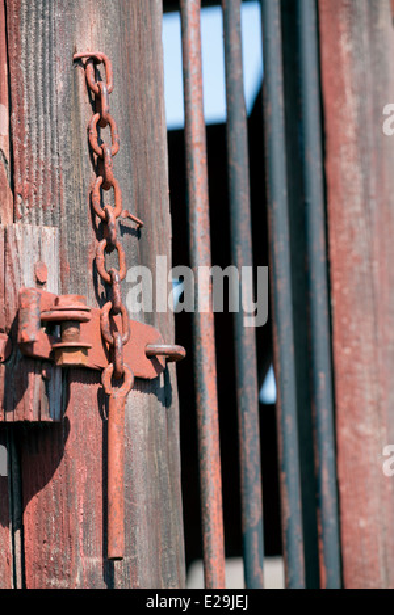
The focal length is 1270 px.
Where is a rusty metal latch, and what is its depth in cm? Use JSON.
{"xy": [84, 336], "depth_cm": 92.9}
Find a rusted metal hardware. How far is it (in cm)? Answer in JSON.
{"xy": [112, 312], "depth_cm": 96.0}
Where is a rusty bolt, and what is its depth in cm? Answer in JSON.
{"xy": [71, 333], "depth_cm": 91.6}
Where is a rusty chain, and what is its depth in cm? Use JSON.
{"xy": [108, 218], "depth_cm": 97.4}
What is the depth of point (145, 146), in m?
1.093
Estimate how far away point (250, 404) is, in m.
1.272
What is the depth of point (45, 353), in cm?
91.2
